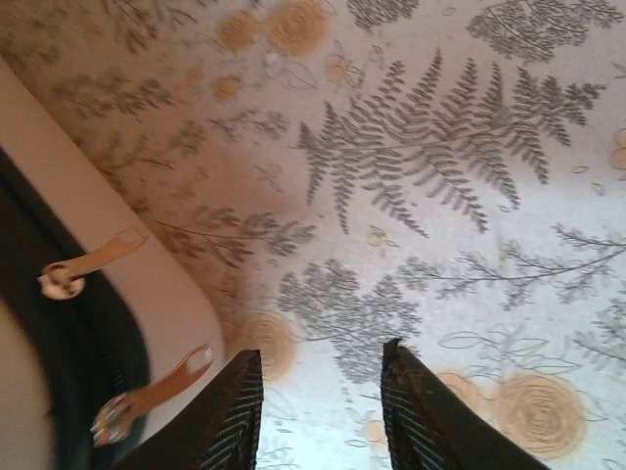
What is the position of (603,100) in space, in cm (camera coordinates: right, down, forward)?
(14.0, -6.7, 18.3)

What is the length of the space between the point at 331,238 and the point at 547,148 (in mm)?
119

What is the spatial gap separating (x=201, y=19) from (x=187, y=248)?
0.153 meters

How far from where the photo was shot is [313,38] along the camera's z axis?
0.748 feet

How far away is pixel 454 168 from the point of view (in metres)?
0.200

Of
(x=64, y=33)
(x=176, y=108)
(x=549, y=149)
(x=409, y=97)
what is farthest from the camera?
(x=64, y=33)

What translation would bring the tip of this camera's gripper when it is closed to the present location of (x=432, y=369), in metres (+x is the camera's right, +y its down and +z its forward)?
(0.059, 0.036, 0.101)

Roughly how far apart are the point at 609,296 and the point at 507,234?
0.053 m

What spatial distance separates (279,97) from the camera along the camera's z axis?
232 mm

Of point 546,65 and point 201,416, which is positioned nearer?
point 201,416

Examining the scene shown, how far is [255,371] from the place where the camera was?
0.090 metres

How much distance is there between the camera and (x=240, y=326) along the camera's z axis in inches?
9.00

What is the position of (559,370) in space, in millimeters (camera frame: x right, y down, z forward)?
(117, 63, 180)

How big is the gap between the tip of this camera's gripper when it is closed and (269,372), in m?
0.136

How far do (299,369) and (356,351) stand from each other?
0.035 metres

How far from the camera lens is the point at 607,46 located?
0.184 m

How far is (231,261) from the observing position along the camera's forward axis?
23.3 cm

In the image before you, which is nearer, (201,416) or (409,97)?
(201,416)

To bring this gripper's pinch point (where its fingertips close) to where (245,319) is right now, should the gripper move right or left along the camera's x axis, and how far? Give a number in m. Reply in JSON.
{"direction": "left", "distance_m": 0.043}

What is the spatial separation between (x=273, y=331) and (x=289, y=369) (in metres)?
0.023

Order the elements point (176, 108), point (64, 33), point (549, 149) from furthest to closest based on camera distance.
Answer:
point (64, 33), point (176, 108), point (549, 149)

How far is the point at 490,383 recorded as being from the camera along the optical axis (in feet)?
0.618

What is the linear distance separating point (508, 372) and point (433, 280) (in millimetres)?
57

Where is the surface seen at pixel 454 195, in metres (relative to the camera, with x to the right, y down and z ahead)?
(0.073, -0.023, 0.199)

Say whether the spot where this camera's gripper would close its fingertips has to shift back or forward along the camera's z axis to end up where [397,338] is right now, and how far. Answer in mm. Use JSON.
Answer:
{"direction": "forward", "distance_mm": 106}

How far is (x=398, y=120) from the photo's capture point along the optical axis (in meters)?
0.210

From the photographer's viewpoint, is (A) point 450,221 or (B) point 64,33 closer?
(A) point 450,221
